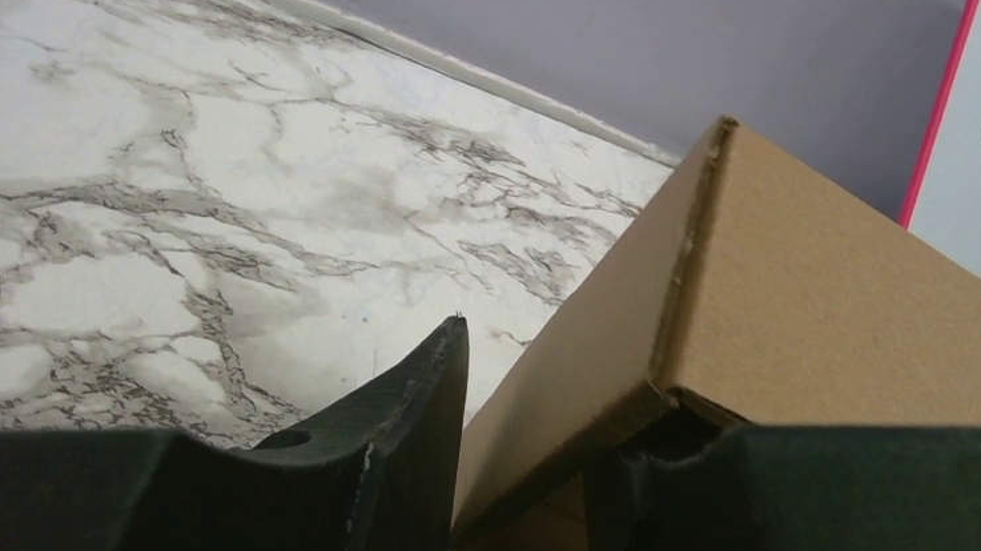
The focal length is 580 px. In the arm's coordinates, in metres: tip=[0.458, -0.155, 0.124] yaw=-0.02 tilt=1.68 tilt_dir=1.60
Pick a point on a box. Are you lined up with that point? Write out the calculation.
Box: pixel (767, 309)
Spot straight below the gripper: (398, 497)
Error right in the image: about 0.006 m
Error up in the image: about -0.047 m (measured in the arm's xy plane; from this camera angle, the point appears above the landing spot)
Image right, in the arm's axes = (cos(yaw), sin(yaw)) = (cos(-0.02), sin(-0.02)) = (1.000, -0.020)
Image up, in the arm's axes = (-sin(yaw), cos(yaw)) = (0.020, 1.000)
Move = error right * image right + error up * image up = 0.006 * (1.000, -0.020) + (-0.047) * (0.020, 1.000) = (0.005, -0.047) m
New position = tip + move = (0.458, -0.155) + (0.005, -0.047) = (0.463, -0.202) m
Distance to move = sqrt(0.005^2 + (-0.047)^2) = 0.047 m
Lined up (within 0.02 m)? 0.047 >= 0.02, so no
